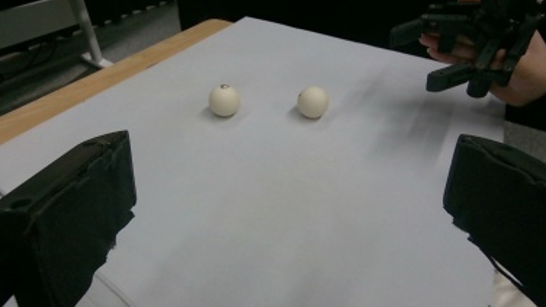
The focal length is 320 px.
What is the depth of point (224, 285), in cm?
24.8
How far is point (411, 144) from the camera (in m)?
0.377
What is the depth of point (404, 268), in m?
0.261
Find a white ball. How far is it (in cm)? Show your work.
Location: (224, 99)
Endpoints: (209, 100), (240, 100)
Span in the image = 240 − 209 = 31 px
True span ≈ 3.8 cm
Distance from the camera = focal length × true span ÷ span in the image = 320 × 3.8 ÷ 31 = 39.2 cm
